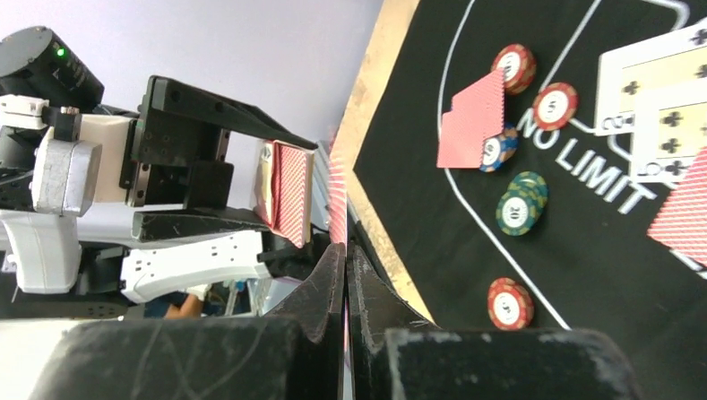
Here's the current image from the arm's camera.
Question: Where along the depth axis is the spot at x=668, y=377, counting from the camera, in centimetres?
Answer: 23.7 cm

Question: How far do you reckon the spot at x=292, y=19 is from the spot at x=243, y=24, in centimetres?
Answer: 8.3 cm

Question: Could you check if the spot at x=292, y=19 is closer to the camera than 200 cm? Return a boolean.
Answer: true

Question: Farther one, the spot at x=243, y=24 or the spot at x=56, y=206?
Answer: the spot at x=243, y=24

